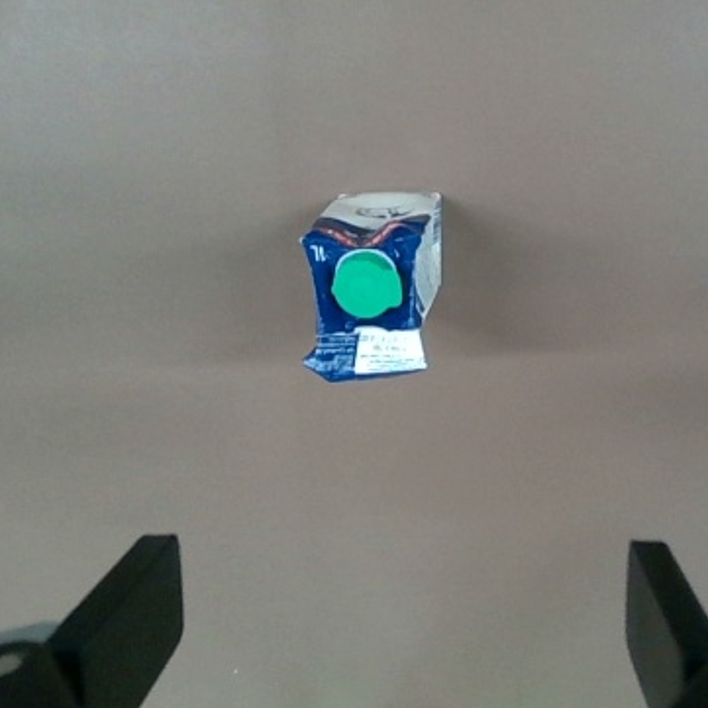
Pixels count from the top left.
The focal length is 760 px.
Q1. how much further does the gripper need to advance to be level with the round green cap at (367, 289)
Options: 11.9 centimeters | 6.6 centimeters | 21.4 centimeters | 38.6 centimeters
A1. 21.4 centimeters

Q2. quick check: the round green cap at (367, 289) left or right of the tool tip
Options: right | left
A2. left

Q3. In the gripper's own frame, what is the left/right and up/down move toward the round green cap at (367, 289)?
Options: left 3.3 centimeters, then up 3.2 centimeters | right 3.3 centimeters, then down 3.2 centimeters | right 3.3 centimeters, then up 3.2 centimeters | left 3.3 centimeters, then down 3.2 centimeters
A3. left 3.3 centimeters, then up 3.2 centimeters

